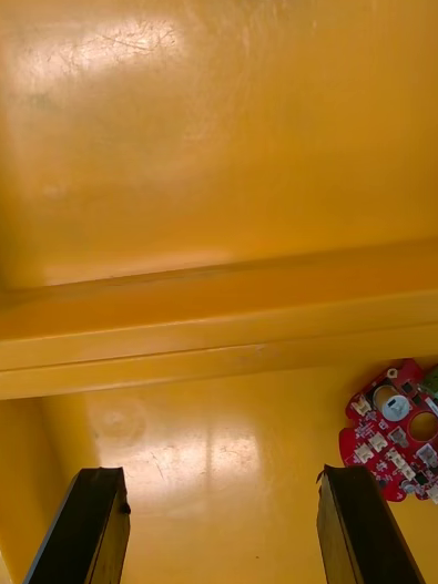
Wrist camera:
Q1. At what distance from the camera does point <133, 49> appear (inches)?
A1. 8.4 inches

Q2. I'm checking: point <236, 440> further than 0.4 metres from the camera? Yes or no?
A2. no

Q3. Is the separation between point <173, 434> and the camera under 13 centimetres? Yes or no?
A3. no

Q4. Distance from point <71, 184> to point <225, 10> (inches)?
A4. 4.7 inches

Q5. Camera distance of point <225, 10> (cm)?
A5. 20.5 centimetres

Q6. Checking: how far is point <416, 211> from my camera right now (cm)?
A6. 23.1 centimetres

